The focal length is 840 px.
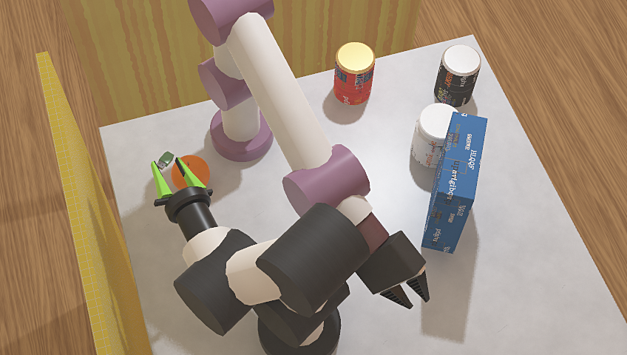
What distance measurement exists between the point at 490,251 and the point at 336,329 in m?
0.320

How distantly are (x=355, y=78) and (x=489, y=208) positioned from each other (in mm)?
342

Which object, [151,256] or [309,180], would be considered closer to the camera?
[309,180]

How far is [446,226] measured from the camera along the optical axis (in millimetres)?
1410

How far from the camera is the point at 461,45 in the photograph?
158.5cm

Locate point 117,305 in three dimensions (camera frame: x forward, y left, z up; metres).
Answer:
(1.412, 0.329, -0.215)

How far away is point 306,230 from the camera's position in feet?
3.602

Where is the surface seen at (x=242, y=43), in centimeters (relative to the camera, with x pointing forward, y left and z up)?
(124.6, 10.5, 19.8)

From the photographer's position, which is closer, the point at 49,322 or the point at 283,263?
the point at 283,263

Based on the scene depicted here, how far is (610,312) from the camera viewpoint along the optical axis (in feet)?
4.730

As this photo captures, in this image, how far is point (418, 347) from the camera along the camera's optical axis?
1404 mm

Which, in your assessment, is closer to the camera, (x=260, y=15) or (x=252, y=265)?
(x=252, y=265)

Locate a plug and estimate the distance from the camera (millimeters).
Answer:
(165, 160), 1317 millimeters

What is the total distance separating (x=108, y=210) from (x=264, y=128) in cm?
44.5

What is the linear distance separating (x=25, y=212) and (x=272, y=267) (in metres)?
1.426

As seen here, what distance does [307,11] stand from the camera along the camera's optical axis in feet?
6.279

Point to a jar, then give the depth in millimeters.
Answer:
(431, 133), 1495 millimeters

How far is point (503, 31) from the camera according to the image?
2.658 metres

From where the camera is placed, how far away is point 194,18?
51.14 inches
